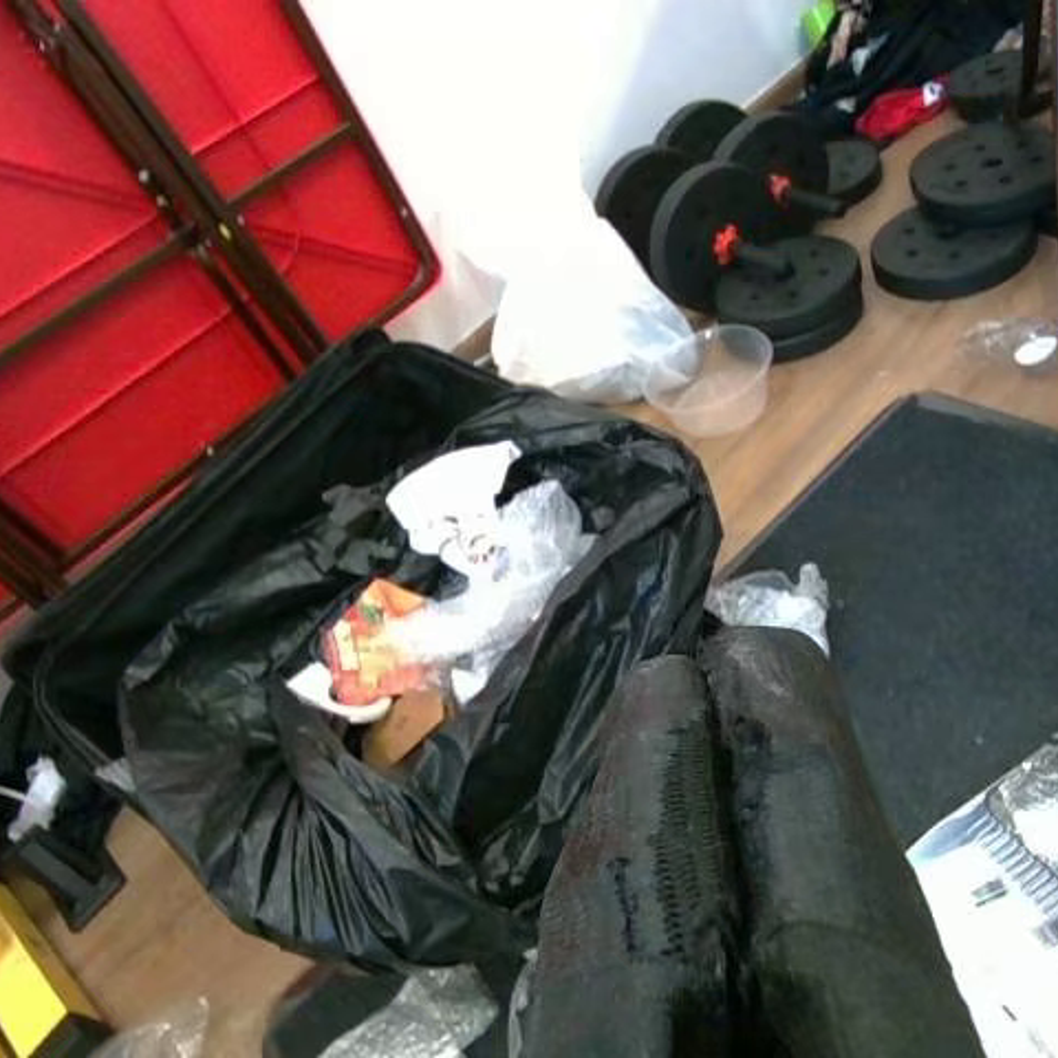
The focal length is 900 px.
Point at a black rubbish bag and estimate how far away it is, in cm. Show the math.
Pixel: (157, 666)
Edges: (191, 864), (651, 430)
Size in the image = sqrt((651 - 191)^2 + (864 - 430)^2) = 632 px
Actual size: about 49.3 cm
Depth = focal length * actual size / size in the image = 900 * 49.3 / 632 = 70.2 cm
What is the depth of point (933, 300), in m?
1.197
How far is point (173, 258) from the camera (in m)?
1.003
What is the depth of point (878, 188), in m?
1.451
